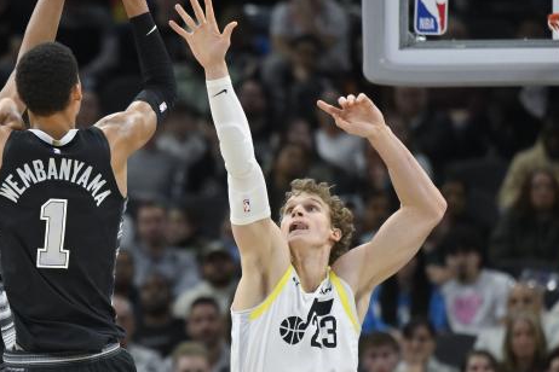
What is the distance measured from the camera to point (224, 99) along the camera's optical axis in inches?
564

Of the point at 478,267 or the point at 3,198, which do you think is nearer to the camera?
the point at 3,198

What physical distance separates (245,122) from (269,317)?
771mm

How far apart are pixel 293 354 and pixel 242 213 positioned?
0.64m

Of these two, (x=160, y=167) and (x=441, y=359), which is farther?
(x=160, y=167)

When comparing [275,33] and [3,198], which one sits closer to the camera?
[3,198]

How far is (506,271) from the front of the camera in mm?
27204

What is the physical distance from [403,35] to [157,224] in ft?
38.3

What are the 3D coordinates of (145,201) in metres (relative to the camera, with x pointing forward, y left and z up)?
(29.91, 1.08, -0.12)

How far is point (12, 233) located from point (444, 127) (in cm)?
1638

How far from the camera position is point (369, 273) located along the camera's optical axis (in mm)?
15082

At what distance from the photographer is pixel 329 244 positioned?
586 inches

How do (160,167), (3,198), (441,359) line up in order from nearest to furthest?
(3,198) < (441,359) < (160,167)

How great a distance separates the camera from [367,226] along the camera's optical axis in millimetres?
27795

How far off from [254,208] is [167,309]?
13107mm

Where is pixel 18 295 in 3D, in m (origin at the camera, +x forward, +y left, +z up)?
(13.99, 0.99, -0.41)

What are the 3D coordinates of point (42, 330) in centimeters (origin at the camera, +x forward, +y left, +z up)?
(1396, 89, -55)

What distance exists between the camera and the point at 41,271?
1393 cm

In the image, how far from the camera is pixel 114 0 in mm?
34640

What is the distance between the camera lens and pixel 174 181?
102 ft

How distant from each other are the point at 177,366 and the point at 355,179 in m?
4.62

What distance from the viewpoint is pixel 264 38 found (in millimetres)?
33194

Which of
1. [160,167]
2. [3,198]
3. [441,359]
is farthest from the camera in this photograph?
[160,167]
